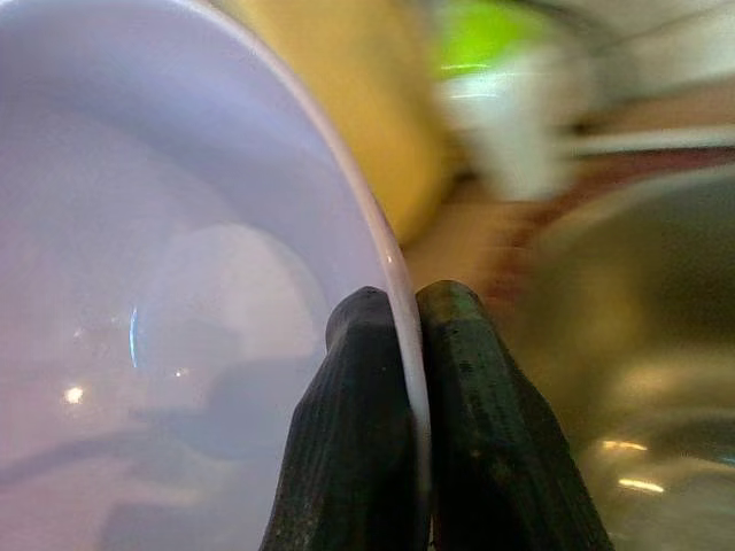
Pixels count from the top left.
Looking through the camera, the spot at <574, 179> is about 25.7 cm away.
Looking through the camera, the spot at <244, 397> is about 12.4 cm away.
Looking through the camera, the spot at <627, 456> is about 26.2 cm away.
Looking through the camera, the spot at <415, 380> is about 6.4 cm away.
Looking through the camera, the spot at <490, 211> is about 27.8 cm away.
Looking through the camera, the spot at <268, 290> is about 12.0 cm away.
